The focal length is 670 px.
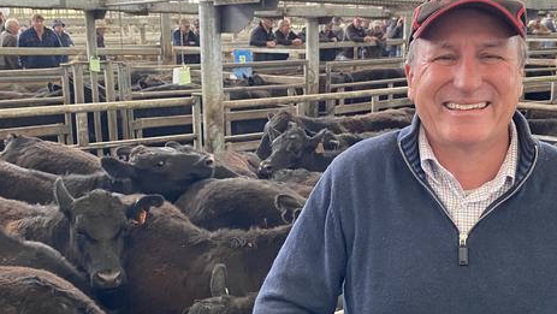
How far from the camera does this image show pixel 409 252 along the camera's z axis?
4.64 ft

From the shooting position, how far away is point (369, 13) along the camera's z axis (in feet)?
35.0

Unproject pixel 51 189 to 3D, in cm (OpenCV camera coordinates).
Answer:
(-199, 28, 590)

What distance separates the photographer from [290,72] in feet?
46.6

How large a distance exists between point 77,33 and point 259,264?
79.4 ft

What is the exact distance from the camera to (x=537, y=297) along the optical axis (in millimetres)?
1370

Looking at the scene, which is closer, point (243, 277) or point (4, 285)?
point (4, 285)

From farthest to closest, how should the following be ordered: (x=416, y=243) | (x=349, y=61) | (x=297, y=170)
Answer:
(x=349, y=61) → (x=297, y=170) → (x=416, y=243)

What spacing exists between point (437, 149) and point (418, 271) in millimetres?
316

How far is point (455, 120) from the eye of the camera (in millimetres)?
1521

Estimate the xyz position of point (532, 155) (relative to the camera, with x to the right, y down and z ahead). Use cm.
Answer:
(57, 0, 149)

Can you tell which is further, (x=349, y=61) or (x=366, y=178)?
(x=349, y=61)

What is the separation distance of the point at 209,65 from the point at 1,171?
2.14 metres

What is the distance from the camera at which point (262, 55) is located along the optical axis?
49.7 ft

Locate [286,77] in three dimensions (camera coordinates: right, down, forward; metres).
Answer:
(0.14, -1.34, 11.28)

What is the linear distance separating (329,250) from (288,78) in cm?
979

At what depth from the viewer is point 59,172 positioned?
661 cm

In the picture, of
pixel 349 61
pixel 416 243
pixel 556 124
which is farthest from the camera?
pixel 349 61

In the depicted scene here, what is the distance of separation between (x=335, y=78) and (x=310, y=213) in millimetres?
10155

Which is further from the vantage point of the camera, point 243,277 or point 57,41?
point 57,41

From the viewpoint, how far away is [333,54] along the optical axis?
15586 mm

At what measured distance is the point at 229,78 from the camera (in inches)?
467

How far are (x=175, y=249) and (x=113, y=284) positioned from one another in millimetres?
539
